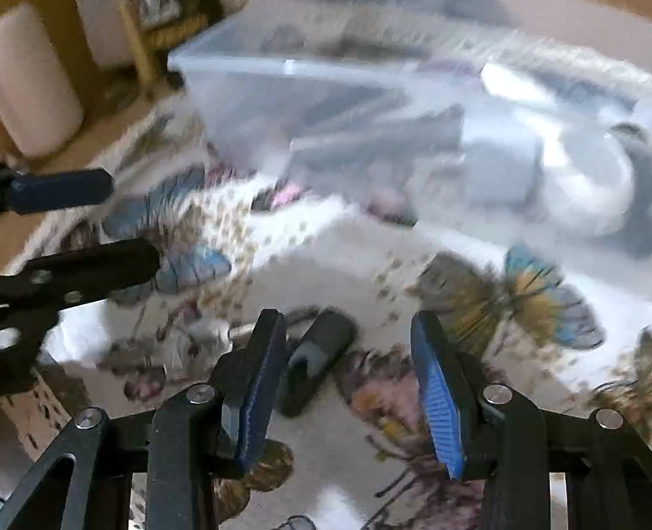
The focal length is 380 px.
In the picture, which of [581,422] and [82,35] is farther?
[82,35]

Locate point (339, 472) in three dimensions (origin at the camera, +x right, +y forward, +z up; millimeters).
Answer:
(4, 115, -70)

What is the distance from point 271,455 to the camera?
122mm

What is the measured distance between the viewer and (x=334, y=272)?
0.161 meters

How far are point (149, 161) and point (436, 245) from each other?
19.3cm

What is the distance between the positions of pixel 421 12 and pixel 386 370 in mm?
249

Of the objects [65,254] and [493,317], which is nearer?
[65,254]

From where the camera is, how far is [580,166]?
99 mm

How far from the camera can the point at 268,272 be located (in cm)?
16.7

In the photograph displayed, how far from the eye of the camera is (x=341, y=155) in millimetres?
158

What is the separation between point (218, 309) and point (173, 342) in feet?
0.081

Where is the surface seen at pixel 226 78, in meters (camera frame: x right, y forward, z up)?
(-0.044, 0.150, 0.080)

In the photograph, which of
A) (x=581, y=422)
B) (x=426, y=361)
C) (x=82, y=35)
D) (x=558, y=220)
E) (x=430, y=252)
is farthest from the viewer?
(x=82, y=35)

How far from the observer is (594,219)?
0.111 m

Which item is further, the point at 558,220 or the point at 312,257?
the point at 312,257

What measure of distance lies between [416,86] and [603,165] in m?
0.065

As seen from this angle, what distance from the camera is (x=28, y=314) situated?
0.088m

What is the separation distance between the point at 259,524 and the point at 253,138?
166 millimetres

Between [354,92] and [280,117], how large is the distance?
43 millimetres

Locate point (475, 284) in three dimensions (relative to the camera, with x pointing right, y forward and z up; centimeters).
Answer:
(5.9, 14.5, -0.9)

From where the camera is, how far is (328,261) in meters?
0.164

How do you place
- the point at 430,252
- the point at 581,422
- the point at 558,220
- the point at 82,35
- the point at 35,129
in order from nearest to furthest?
the point at 581,422 → the point at 558,220 → the point at 430,252 → the point at 35,129 → the point at 82,35

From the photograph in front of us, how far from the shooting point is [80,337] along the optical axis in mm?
162
